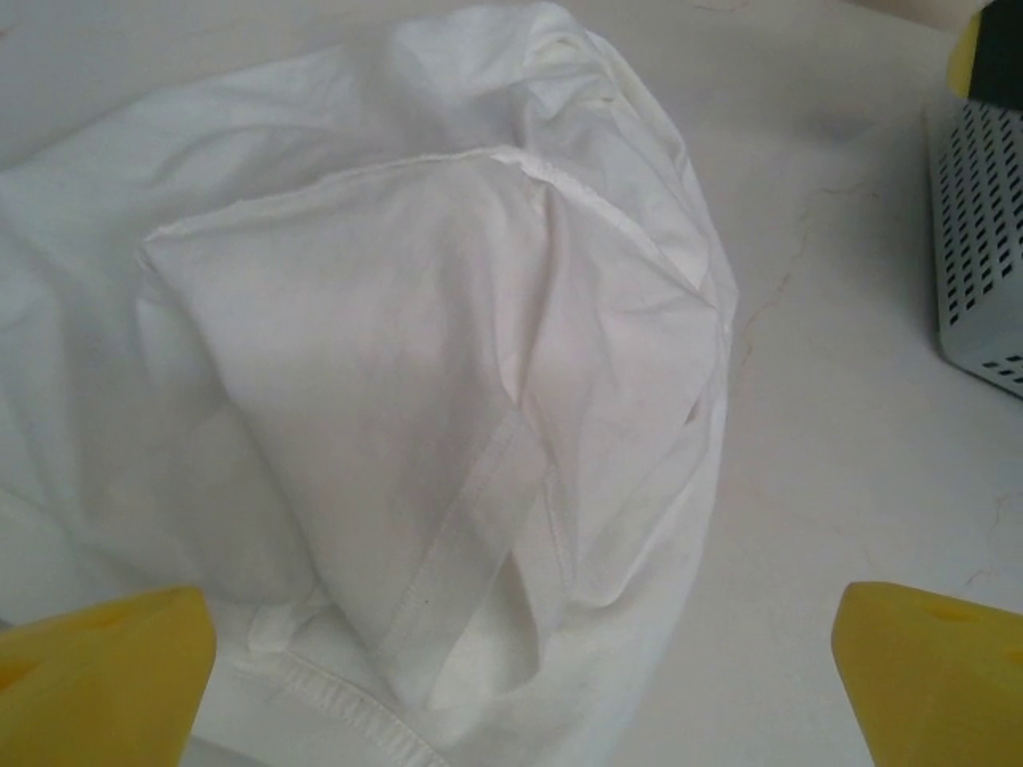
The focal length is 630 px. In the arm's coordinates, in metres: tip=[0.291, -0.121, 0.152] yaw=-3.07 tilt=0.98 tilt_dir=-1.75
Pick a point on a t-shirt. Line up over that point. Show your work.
T-shirt: pixel (398, 352)
Spot straight below the gripper: (397, 668)
Gap right in the image ≈ -0.013 m
Gap up in the image ≈ 0.084 m
Image right, in the arm's axes = (cos(yaw), sin(yaw)) = (cos(-3.07), sin(-3.07)) = (-0.997, -0.072)
Image up, in the arm's axes = (-sin(yaw), cos(yaw)) = (0.072, -0.997)
Move = gap right × image right + gap up × image up = -0.013 × (-0.997, -0.072) + 0.084 × (0.072, -0.997) = (0.019, -0.083) m
New position = tip + move = (0.291, -0.121) + (0.019, -0.083) = (0.310, -0.204) m
Length of the move = √(0.019² + (-0.083)²) = 0.085 m
Already lined up (within 0.02 m)? 0.085 ≥ 0.02, so no
